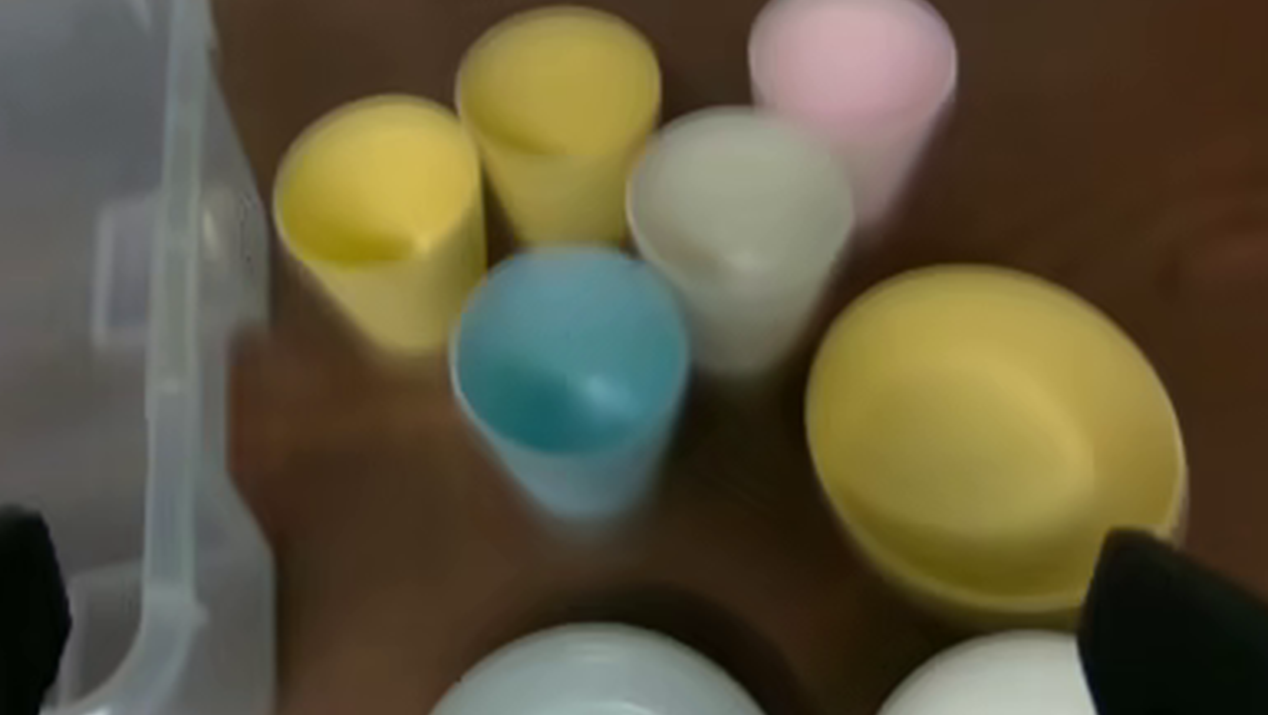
If the camera turned toward the yellow bowl @ (996, 433) and badly overshot, from which edge of the view would the yellow bowl @ (996, 433) leave, right or left?
=> left
Would the horizontal pixel coordinate of the centre be larger than that of the yellow bowl @ (996, 433)?
=> no
